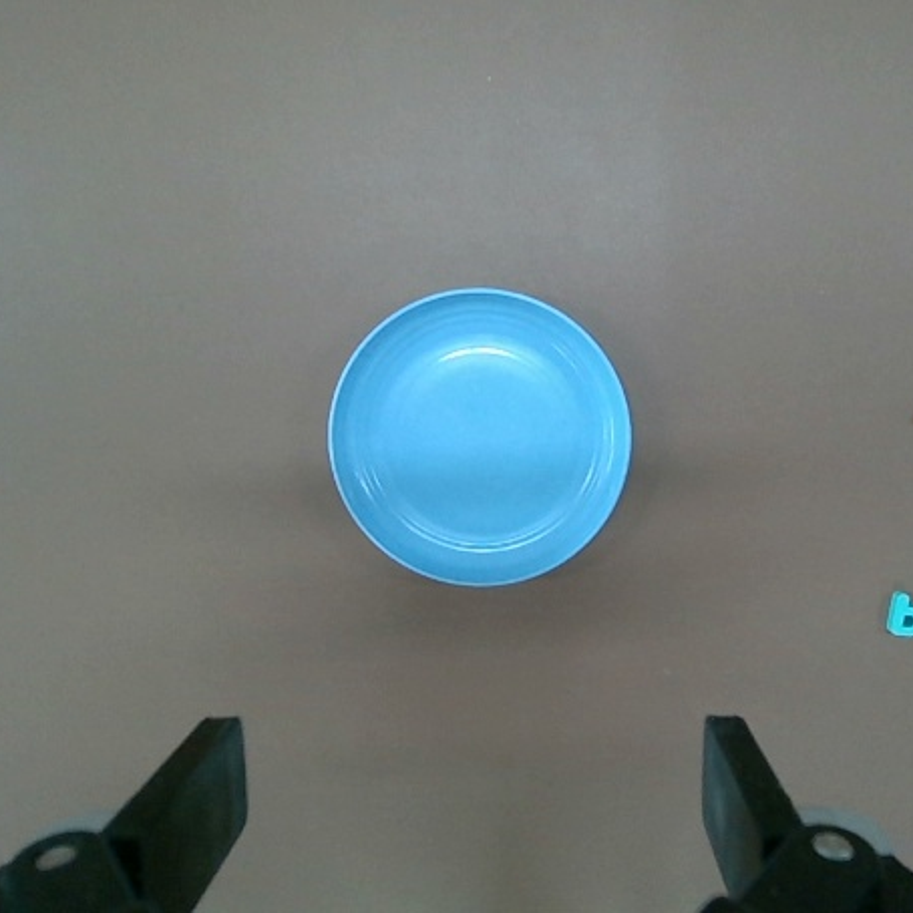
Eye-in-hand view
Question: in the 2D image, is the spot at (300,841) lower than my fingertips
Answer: yes

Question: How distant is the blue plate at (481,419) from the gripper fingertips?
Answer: 37.2 cm

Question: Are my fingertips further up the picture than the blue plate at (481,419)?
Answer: no

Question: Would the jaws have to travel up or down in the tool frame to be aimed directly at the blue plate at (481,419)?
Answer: up

